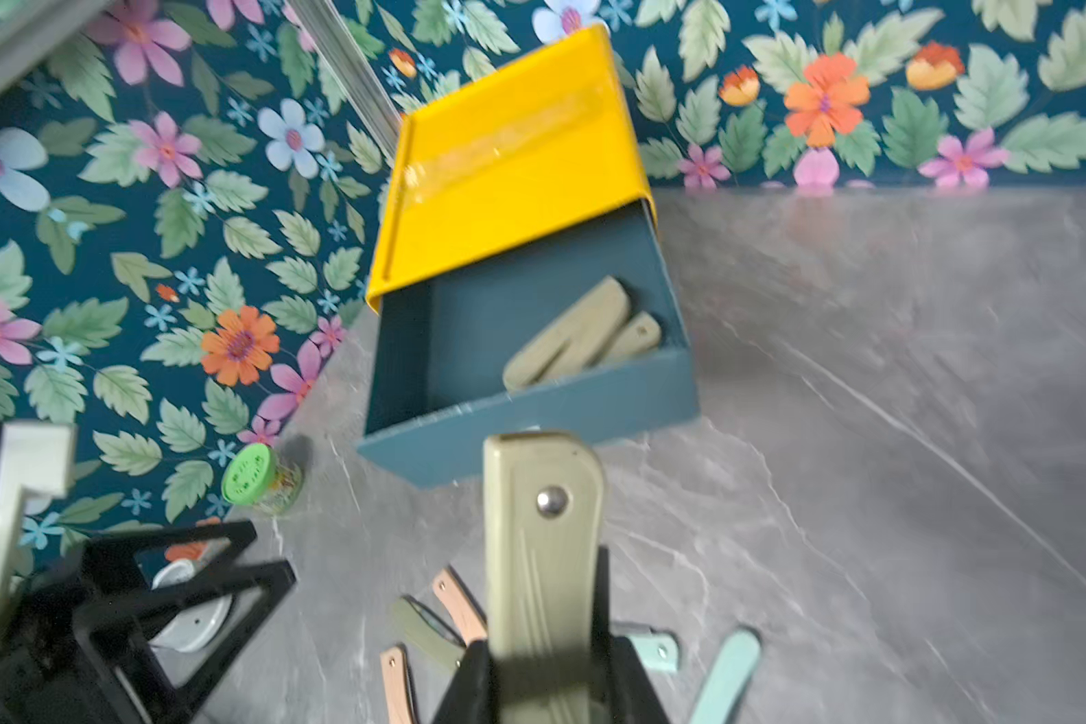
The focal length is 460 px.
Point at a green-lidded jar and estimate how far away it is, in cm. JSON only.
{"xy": [261, 484], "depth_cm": 51.8}
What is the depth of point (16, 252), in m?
0.457
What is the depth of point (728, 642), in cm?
32.5
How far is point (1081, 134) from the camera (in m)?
0.368
